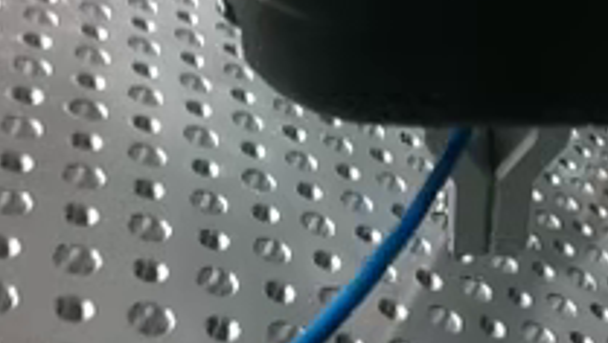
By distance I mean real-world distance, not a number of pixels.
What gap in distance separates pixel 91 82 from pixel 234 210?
0.190 feet

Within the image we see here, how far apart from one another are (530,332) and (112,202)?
10.8cm

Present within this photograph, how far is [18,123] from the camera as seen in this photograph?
21.7cm

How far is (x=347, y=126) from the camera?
0.905 ft

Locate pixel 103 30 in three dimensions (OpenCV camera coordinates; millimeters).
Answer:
(-57, -41, 268)

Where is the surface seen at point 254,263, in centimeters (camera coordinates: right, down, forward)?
(-1.1, 2.1, 20.3)

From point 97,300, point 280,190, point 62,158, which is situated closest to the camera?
point 97,300

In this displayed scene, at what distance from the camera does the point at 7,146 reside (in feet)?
0.675

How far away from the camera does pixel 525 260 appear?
24.9cm

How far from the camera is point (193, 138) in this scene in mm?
241

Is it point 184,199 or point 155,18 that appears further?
point 155,18

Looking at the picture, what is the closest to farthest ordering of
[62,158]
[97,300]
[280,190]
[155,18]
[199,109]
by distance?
[97,300], [62,158], [280,190], [199,109], [155,18]

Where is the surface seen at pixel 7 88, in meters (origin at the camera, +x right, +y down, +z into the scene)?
(-0.070, -0.020, 0.225)

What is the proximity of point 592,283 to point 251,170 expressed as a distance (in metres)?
0.106

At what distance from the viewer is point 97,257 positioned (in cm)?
18.7

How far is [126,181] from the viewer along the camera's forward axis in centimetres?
21.1

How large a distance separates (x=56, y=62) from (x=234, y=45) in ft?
0.218

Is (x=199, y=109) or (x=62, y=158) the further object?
(x=199, y=109)

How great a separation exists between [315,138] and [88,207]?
82 millimetres

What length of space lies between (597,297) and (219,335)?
0.395 ft

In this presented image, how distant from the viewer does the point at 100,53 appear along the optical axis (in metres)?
0.256

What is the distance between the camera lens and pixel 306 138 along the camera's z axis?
26.0 centimetres

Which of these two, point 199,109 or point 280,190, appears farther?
point 199,109
